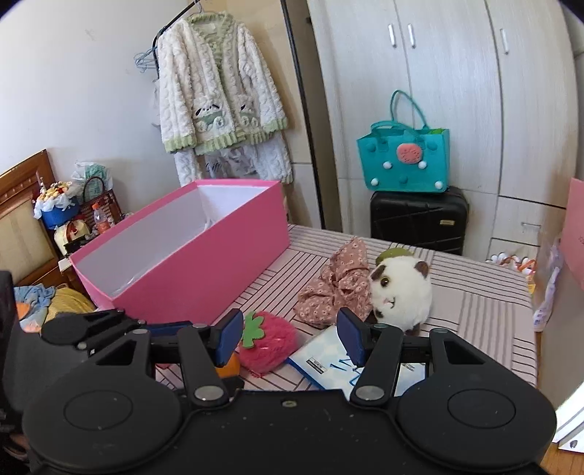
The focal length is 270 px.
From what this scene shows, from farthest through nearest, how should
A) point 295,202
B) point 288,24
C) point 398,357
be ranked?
point 295,202 > point 288,24 > point 398,357

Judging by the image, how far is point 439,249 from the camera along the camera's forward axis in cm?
84.2

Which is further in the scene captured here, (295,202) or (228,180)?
(295,202)

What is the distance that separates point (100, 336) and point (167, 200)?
341 mm

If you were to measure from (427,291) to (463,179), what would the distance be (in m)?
0.89

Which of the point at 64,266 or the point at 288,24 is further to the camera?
the point at 64,266

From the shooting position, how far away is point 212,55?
2.924 ft

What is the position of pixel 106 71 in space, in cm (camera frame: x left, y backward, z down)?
(101.8, -100.2, -101.9)

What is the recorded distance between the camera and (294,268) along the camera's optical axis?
398mm

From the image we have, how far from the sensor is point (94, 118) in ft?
3.51

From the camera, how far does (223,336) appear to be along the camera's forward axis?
10.0 centimetres

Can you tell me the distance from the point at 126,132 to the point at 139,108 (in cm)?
16.6

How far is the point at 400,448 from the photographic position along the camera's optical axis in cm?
3.9

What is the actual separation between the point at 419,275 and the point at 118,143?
1.61m

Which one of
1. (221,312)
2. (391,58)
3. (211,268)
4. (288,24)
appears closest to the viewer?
(211,268)

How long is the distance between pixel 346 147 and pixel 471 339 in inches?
38.96

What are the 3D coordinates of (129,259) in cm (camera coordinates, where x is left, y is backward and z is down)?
(27.0, -40.5, 1.1)

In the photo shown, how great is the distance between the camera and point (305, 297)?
0.31 m

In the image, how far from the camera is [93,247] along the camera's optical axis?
34.4 cm

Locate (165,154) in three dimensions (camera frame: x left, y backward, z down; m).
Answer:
(0.762, -1.481, -0.612)

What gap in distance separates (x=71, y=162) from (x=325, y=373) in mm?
1564

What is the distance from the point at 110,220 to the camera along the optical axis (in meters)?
1.10

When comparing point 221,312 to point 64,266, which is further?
point 64,266
